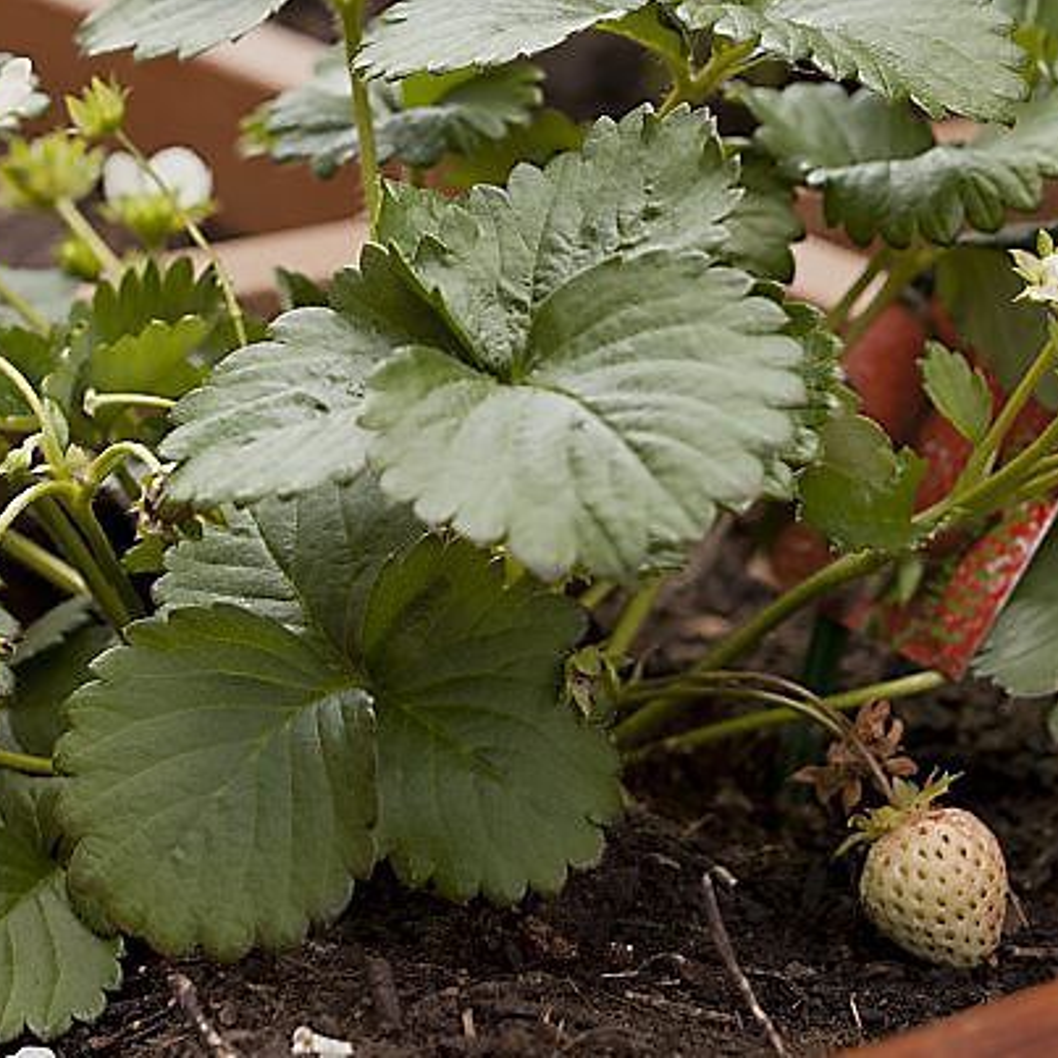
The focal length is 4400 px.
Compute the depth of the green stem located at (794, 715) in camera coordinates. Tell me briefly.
About 75.3 cm.

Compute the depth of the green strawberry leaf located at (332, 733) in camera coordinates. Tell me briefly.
About 68.4 cm.

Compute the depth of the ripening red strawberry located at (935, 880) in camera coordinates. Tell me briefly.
About 71.6 cm.

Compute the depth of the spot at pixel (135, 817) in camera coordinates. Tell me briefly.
About 67.7 cm.

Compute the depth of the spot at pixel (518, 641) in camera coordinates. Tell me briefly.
About 69.3 cm.

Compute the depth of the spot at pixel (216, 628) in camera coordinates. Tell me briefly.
About 68.3 cm.

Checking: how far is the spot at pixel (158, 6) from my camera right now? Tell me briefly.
About 73.6 cm from the camera.

